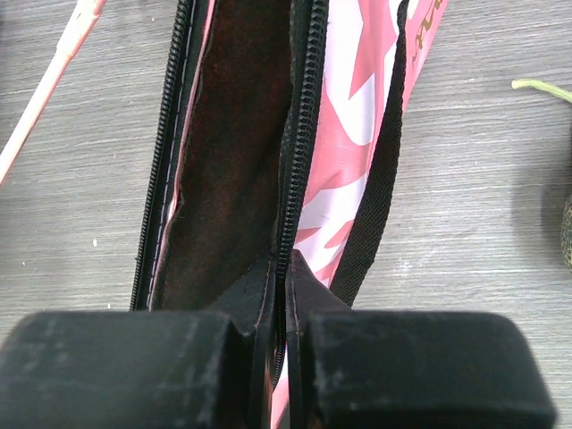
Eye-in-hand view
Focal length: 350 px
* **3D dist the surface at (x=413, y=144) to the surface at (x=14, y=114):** 35 centimeters.
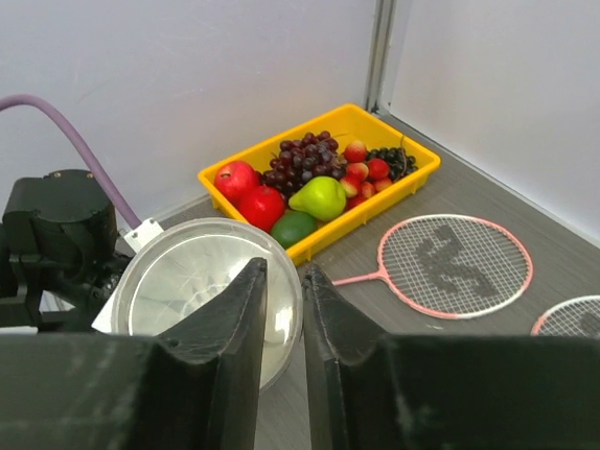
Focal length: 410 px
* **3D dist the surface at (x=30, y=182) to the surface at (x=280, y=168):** 46 centimeters.
